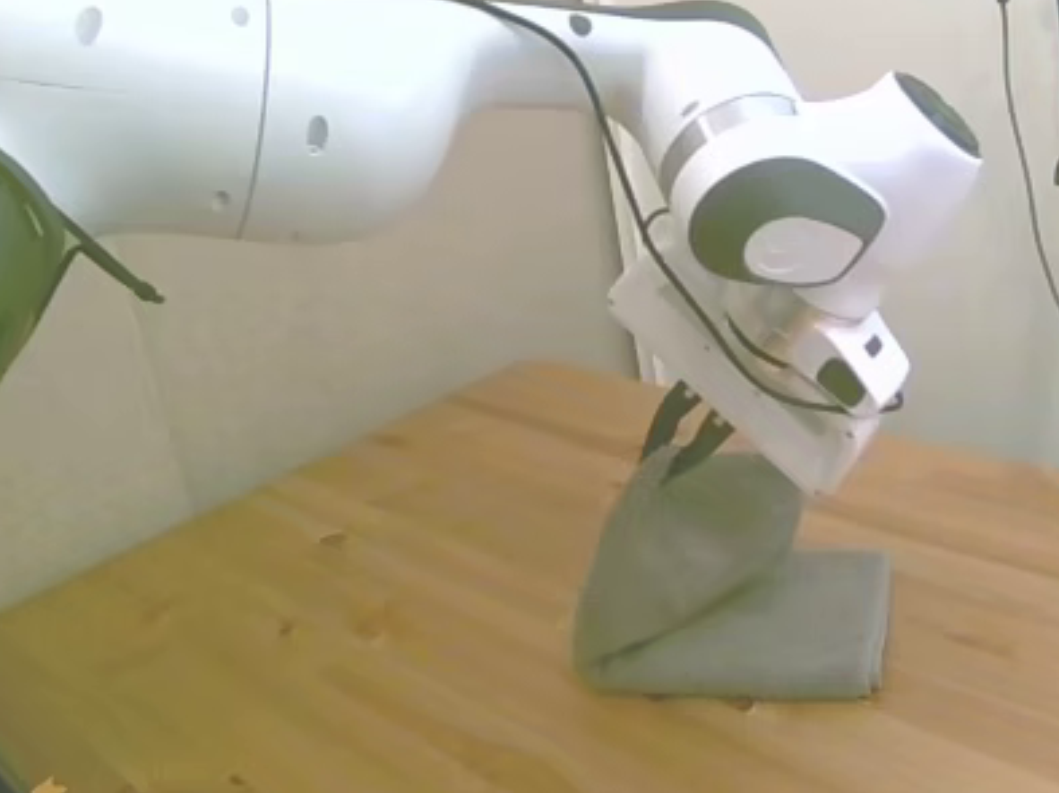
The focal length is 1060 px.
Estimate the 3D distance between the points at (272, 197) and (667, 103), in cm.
23.0
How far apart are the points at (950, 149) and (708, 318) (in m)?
0.20
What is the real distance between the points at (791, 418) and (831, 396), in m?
0.04
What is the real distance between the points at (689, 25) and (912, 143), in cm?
14.3
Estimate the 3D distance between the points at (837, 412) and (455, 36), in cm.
32.8
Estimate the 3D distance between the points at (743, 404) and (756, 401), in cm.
1.0
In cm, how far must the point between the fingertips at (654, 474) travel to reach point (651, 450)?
2.9
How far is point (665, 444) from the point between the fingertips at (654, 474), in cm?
3.9
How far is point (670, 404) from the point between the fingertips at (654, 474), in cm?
7.1
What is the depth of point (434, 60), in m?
0.45
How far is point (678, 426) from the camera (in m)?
0.73
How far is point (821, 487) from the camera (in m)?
0.68
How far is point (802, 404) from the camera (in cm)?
67.5
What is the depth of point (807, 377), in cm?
65.2
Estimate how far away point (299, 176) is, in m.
0.41
